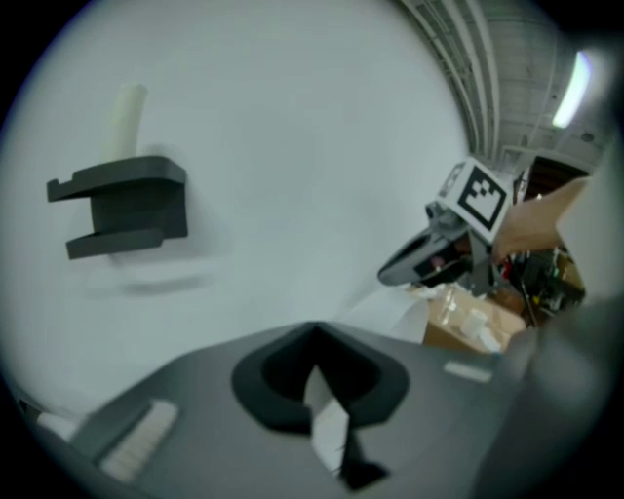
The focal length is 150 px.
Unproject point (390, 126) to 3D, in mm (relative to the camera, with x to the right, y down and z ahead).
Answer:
(238, -380, 340)

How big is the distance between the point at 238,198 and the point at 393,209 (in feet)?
1.502

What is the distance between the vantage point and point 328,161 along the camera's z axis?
273 mm

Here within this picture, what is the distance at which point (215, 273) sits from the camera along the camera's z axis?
222mm

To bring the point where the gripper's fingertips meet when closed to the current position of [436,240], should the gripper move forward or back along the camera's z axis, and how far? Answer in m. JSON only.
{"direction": "forward", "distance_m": 0.042}

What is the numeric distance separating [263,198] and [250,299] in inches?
7.64

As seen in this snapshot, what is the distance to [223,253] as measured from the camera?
0.727ft

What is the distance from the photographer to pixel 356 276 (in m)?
0.435

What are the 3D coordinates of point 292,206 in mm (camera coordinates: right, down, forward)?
(-37, -81, 264)

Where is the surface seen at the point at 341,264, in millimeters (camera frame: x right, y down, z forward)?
(77, 39, 383)

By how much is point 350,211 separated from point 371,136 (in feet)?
0.705

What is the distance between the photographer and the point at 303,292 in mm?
339

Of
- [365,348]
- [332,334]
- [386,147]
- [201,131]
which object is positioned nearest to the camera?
[365,348]

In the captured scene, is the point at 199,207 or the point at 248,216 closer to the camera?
the point at 199,207

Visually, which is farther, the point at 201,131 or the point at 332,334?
the point at 201,131

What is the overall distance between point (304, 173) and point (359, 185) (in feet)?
0.506

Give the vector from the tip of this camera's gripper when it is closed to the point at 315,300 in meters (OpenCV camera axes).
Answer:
(-0.001, 0.079, 0.258)

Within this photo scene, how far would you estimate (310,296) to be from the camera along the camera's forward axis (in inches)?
13.97

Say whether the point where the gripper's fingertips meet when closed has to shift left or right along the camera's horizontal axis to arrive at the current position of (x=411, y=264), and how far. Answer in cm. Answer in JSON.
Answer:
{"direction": "right", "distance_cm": 11.3}

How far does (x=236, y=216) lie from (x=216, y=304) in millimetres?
165

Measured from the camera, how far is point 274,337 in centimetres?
7.8

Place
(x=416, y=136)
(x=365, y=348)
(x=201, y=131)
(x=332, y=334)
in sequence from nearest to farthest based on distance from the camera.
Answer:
(x=365, y=348), (x=332, y=334), (x=201, y=131), (x=416, y=136)

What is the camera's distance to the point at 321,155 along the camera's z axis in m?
0.262

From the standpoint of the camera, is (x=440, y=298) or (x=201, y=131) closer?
(x=201, y=131)

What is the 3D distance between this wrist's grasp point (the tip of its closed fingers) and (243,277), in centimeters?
19.5

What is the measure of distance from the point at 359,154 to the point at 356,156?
0.042 feet

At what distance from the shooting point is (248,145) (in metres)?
0.191
